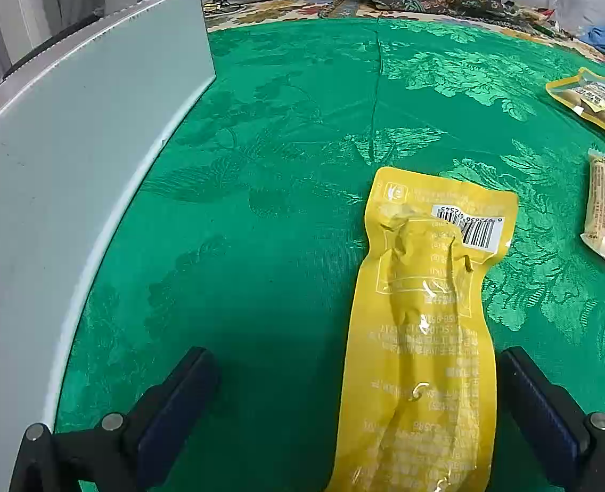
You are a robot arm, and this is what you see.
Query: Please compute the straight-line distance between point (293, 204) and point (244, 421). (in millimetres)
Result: 103 millimetres
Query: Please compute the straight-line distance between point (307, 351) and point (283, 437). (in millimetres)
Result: 33 millimetres
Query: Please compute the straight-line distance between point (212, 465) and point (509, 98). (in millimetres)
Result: 315 millimetres
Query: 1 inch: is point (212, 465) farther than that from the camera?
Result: Yes
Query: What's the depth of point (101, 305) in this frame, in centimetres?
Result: 14.3 centimetres
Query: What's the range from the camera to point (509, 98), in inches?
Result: 8.6 inches
